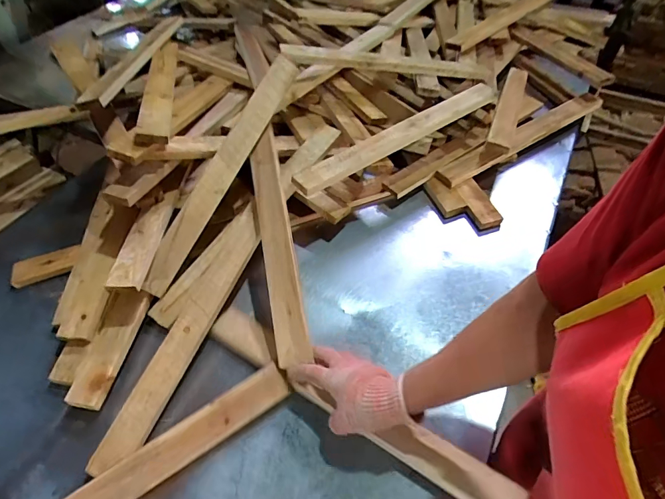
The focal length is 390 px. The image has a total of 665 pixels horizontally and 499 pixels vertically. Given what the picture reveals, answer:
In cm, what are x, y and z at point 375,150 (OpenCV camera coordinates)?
(8.7, -19.8, 78.7)

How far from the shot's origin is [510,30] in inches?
47.71

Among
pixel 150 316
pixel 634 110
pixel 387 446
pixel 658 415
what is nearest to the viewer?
pixel 658 415

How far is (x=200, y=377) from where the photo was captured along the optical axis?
0.62m

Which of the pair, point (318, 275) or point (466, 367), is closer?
point (466, 367)

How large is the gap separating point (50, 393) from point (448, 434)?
0.61m

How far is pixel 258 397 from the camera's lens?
570 millimetres

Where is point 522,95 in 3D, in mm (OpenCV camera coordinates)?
(526, -427, 1092)

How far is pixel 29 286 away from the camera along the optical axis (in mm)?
756

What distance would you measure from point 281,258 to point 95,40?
4.862ft

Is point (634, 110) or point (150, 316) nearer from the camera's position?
point (150, 316)

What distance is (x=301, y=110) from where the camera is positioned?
97.6cm

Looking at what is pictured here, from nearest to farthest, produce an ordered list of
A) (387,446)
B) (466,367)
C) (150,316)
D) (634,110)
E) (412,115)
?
1. (466,367)
2. (387,446)
3. (150,316)
4. (412,115)
5. (634,110)

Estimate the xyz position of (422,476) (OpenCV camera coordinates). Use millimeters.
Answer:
(118, 298, 518)

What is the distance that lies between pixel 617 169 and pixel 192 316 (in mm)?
1531

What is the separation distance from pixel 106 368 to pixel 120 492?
18.3 cm

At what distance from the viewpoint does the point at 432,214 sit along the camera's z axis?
0.86 m

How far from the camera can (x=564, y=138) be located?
1018 mm

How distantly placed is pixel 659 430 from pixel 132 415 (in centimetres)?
59.4

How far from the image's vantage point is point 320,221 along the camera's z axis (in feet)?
2.78

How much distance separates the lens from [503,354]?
420 mm

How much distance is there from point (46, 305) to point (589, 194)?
1752 millimetres

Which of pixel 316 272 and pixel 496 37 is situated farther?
pixel 496 37
